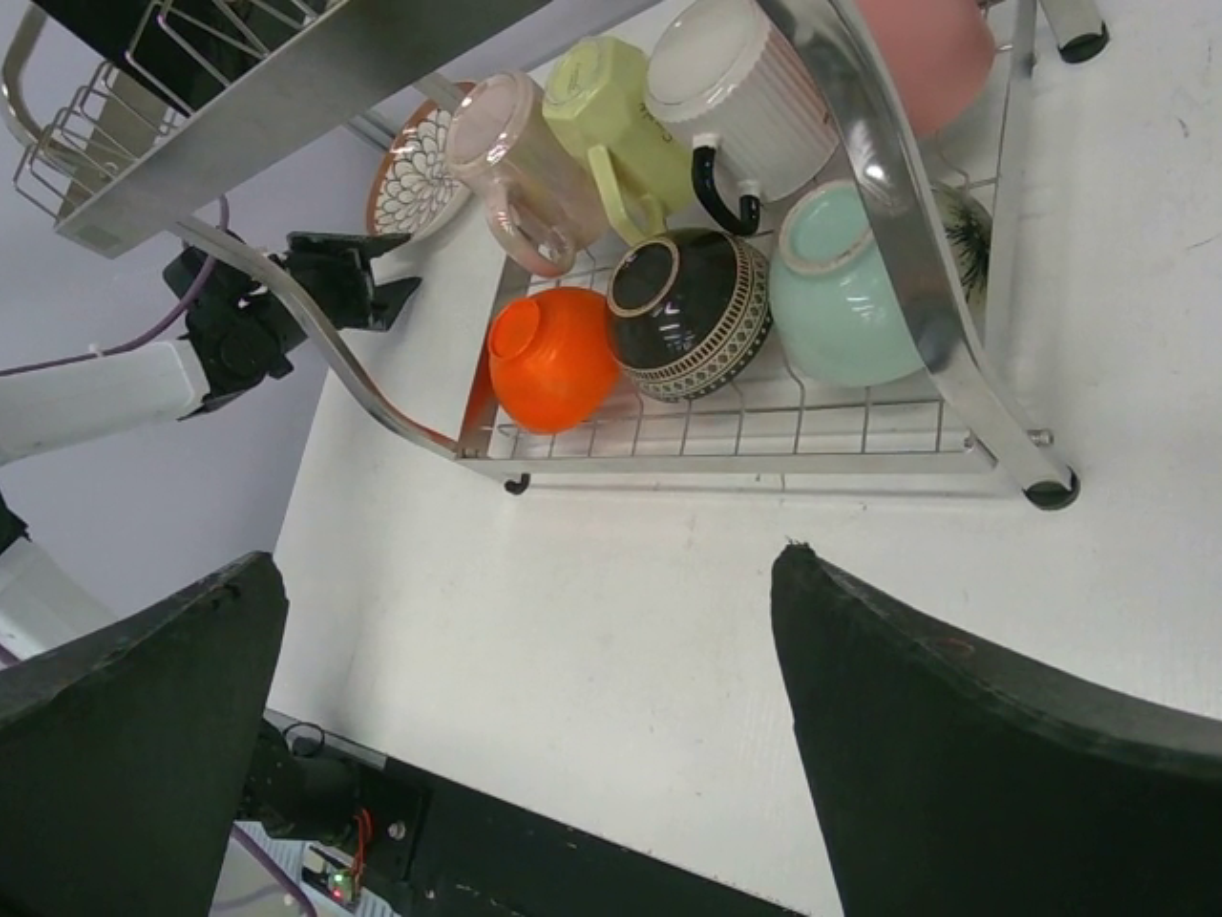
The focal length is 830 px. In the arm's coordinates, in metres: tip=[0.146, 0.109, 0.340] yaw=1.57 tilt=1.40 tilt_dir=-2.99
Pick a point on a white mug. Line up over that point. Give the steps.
White mug: at (736, 100)
Spot straight below the gripper: (1034, 745)
Offset right in the picture ≈ -0.034 m
Offset up in the picture ≈ 0.330 m
Picture right, in the arm's axes = (cos(yaw), sin(yaw)) = (cos(1.57), sin(1.57)) = (0.001, 1.000)
Picture up, in the arm's axes = (-sin(yaw), cos(yaw)) = (-1.000, 0.001)
Move = offset right × picture right + offset up × picture up = -0.034 × (0.001, 1.000) + 0.330 × (-1.000, 0.001) = (-0.330, -0.034) m
Target = tip + move = (0.146, 0.109) + (-0.330, -0.034) = (-0.184, 0.075) m
Length of the move = √((-0.330)² + (-0.034)²) = 0.332 m
Lined up before moving (within 0.02 m)? 0.332 ≥ 0.02, so no
